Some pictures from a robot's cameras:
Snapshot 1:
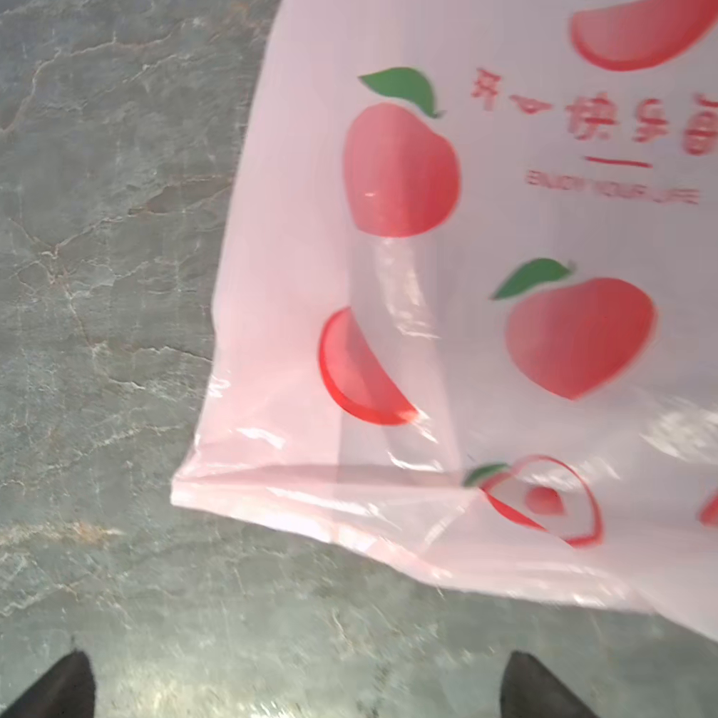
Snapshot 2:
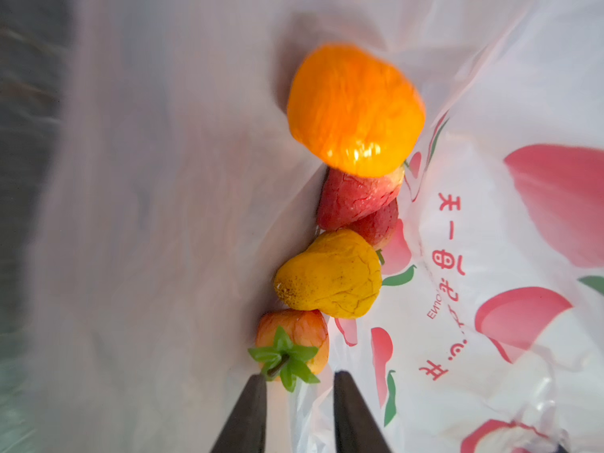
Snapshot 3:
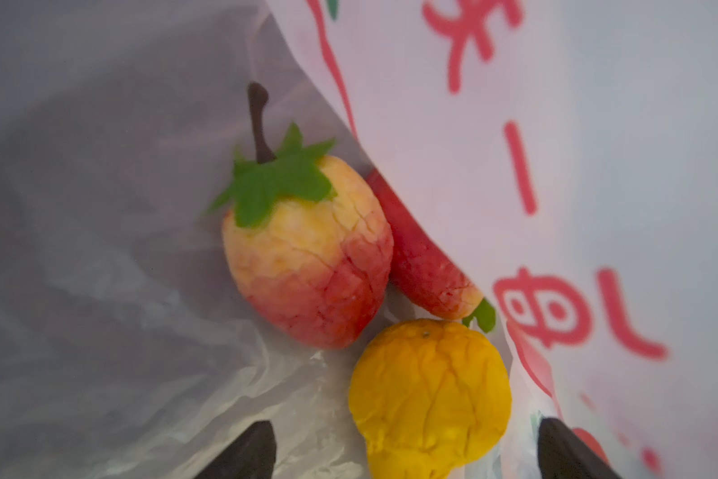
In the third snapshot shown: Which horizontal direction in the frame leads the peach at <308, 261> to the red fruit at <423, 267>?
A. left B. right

B

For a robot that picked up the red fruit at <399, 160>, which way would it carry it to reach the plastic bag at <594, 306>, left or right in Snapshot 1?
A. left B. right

B

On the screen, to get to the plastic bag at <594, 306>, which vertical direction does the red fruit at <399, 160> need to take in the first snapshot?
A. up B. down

B

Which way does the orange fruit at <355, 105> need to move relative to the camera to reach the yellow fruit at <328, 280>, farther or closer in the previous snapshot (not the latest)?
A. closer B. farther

B

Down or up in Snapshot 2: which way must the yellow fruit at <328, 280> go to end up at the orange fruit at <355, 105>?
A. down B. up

B

